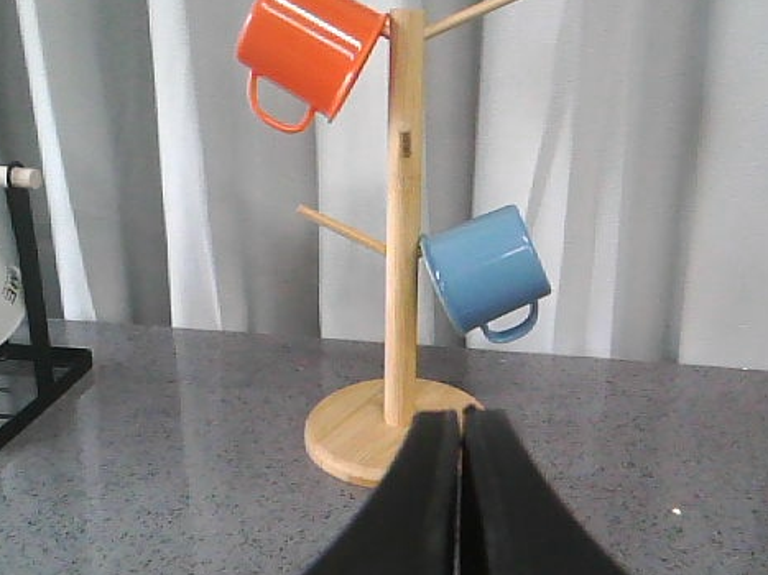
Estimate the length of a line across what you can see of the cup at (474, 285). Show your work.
True span ≈ 6.6 cm
Edges: (440, 299), (538, 260)
Apparent span = sqrt((538 - 440)^2 + (299 - 260)^2) = 105 px
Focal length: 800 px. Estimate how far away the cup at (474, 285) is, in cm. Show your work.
Depth = focal length * true span / apparent span = 800 * 6.6 / 105 = 50.3 cm
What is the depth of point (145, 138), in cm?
69.4
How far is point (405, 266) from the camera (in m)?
0.519
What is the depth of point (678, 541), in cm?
47.3
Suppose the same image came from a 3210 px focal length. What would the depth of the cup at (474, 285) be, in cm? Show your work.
Depth = focal length * true span / apparent span = 3210 * 6.6 / 105 = 201.8 cm
